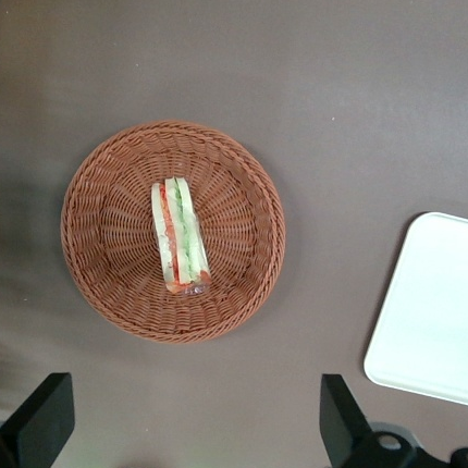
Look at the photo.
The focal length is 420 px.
[request] How far am I from the sandwich at (x=181, y=247), measured at the fingertips, in millimeters? No need to be exact. Tell me briefly.
[reply] About 342 millimetres from the sandwich at (x=181, y=247).
